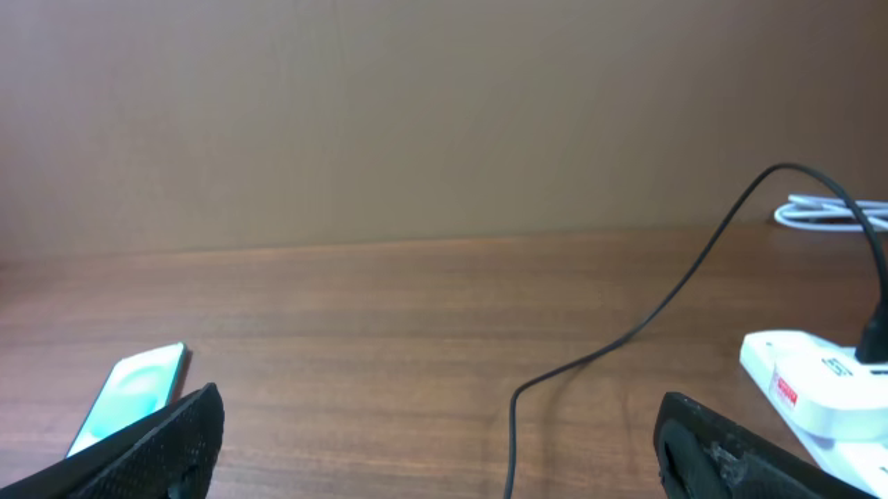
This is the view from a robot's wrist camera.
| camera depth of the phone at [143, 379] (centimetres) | 41.5 |
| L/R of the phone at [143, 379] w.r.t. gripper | left |
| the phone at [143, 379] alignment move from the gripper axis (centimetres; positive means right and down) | [-27.7, 21.2] |
